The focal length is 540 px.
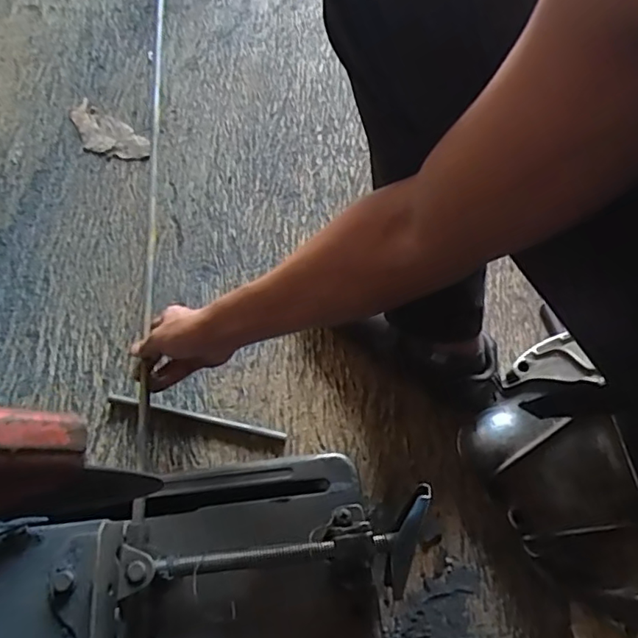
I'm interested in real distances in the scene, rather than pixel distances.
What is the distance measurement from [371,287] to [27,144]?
0.665 m

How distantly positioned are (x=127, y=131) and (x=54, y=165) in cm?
12.1

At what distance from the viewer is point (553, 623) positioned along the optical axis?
23.05 inches

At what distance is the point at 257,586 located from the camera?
528mm

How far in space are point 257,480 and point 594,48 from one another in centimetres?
47.1

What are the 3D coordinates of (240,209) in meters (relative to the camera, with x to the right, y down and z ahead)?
(-0.112, -0.156, 0.768)

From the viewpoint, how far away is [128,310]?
71.0cm

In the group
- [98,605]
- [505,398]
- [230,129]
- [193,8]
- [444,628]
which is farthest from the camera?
[193,8]

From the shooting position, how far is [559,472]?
0.538m

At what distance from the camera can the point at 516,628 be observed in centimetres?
58.5

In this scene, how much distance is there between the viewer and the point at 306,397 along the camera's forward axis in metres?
0.673

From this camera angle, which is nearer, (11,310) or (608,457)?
(608,457)

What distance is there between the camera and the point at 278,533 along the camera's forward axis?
21.56 inches

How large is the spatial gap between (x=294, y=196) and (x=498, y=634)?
0.584m

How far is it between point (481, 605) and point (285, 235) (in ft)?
1.642

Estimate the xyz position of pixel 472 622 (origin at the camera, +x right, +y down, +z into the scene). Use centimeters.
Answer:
(16.1, 31.8, 58.4)

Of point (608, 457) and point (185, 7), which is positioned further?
point (185, 7)

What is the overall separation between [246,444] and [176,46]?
658 millimetres

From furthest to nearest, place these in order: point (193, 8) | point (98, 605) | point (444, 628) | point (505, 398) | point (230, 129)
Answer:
point (193, 8) → point (230, 129) → point (505, 398) → point (444, 628) → point (98, 605)

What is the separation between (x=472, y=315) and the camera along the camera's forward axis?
0.558 m

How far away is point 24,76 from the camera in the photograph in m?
0.869

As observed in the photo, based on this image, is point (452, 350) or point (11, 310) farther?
point (11, 310)

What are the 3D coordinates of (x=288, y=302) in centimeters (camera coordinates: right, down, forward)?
(-2.7, -1.5, 47.6)
